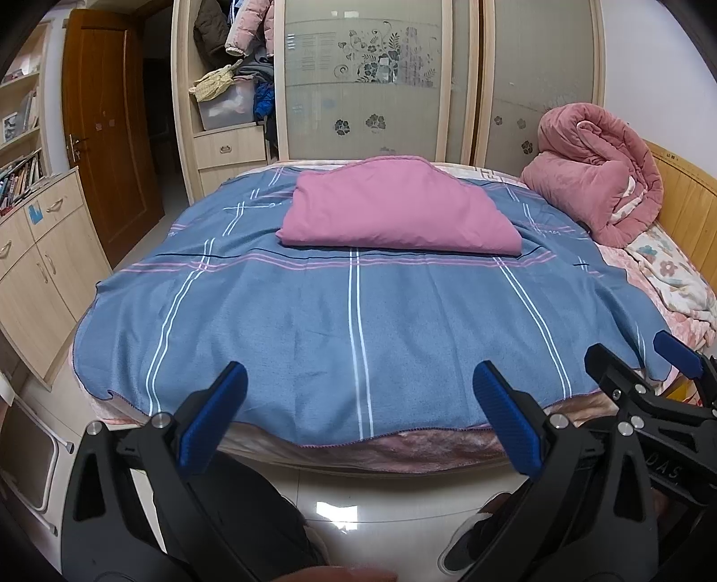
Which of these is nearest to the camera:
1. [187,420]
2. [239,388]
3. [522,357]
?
[187,420]

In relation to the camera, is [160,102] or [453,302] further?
[160,102]

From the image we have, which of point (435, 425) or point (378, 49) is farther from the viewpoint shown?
point (378, 49)

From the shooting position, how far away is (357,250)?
0.549 metres

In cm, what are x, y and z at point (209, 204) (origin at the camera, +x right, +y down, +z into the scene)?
(-46.9, -25.3, 75.0)

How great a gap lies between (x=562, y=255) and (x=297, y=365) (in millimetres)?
623

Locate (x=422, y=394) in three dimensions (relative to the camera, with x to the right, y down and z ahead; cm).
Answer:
(8.2, 14.1, 32.8)

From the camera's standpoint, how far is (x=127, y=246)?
4.992ft

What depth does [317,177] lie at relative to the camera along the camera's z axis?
26.18 inches

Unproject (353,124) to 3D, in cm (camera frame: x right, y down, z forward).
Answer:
(-2.5, -76.2, 115.3)

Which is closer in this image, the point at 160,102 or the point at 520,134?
the point at 520,134

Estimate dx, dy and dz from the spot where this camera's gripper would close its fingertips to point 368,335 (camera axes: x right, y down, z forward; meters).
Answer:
(0.013, 0.036, 0.247)

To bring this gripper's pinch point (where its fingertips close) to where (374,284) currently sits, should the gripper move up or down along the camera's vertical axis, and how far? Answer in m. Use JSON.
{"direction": "up", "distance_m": 0.036}

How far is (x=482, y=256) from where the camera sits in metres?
0.558

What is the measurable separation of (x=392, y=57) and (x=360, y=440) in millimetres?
1398

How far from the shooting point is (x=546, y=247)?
563mm

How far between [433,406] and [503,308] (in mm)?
219

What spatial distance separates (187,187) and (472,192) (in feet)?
4.708

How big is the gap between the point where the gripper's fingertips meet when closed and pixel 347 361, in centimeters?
22.5

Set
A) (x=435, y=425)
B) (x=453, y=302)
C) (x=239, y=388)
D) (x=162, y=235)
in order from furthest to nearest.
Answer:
1. (x=162, y=235)
2. (x=453, y=302)
3. (x=435, y=425)
4. (x=239, y=388)

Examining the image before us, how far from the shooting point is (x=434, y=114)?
110.9cm

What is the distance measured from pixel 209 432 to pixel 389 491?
72.7 cm

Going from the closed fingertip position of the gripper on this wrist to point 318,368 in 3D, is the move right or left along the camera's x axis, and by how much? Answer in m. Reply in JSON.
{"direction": "left", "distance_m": 0.051}

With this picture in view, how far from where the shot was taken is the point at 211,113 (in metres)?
1.120

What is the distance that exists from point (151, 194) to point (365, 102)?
1936 millimetres

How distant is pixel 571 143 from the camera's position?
2.386 ft

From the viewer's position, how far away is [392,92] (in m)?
1.051
